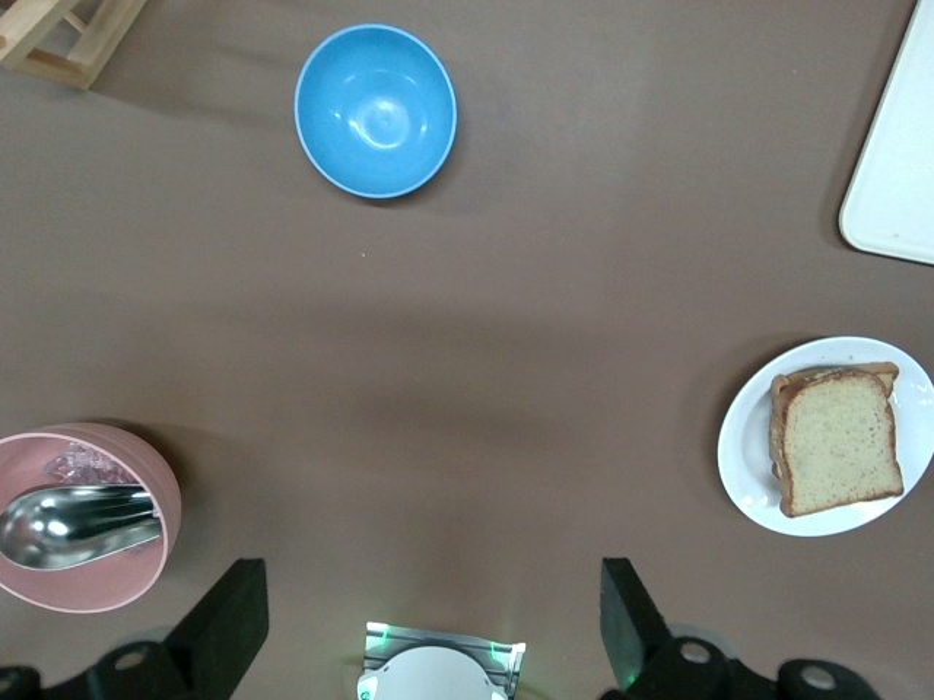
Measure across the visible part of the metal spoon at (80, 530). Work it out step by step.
True size ≈ 8.0 cm
Edges: (76, 486), (83, 563)
Size in the image = √((83 - 76)² + (563 - 486)²) = 77 px
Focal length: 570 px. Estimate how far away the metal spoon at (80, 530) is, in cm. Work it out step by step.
Depth = focal length · true size / size in the image = 570 · 8.0 / 77 = 59.2 cm
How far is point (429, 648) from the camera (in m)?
0.681
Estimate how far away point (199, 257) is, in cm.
55.7
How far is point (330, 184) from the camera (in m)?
0.537
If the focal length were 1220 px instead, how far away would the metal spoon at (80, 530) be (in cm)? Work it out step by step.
Depth = focal length · true size / size in the image = 1220 · 8.0 / 77 = 126.8 cm
